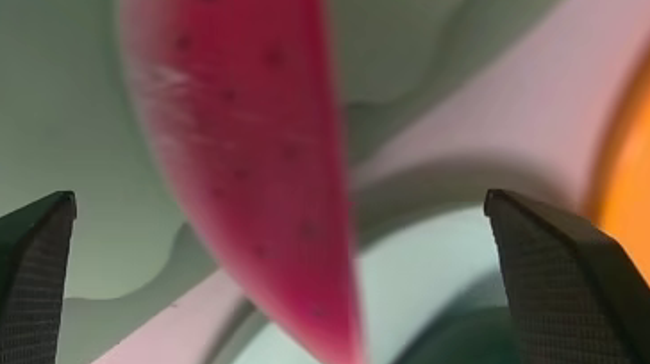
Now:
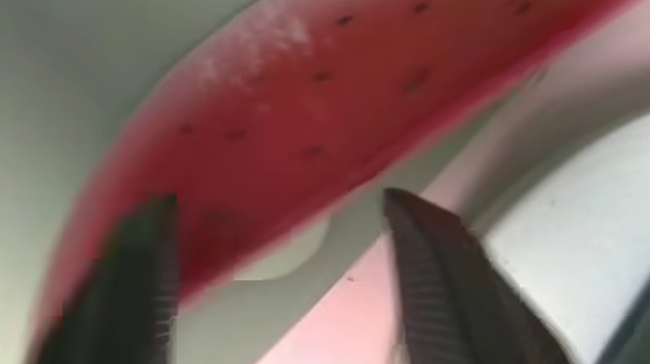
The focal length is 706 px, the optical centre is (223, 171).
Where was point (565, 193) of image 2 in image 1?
[368, 260]
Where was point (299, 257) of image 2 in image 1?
[136, 283]
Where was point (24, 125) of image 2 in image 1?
out of view
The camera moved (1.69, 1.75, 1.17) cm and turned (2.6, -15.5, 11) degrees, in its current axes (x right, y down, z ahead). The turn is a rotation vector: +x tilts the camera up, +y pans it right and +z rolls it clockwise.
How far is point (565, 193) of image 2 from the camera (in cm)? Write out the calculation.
Match in image 1: (368, 260)
Lens distortion: small
With the camera's turn undone = (368, 260) rotated by (-2.6, 15.5, -11) degrees = (605, 251)
Shift in y = 251 - 193 = 58 px
Pixels from centre = 251 - 171 = 80 px
Depth = (focal length * move down - pixels from centre * move ahead) / shift = (706 * 1.75 - 80 * 1.17) / 58 = (1235.5 - 93.6) / 58 = 1141.9 / 58 = 19.7 cm
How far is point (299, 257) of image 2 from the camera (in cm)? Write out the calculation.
Match in image 1: (136, 283)
Lens distortion: small
With the camera's turn undone = (136, 283) rotated by (-2.6, 15.5, -11) degrees = (354, 313)
Shift in y = 313 - 257 = 56 px
Pixels from centre = 313 - 171 = 142 px
Depth = (focal length * move down - pixels from centre * move ahead) / shift = (706 * 1.75 - 142 * 1.17) / 56 = (1235.5 - 166.14) / 56 = 1069.36 / 56 = 19.1 cm
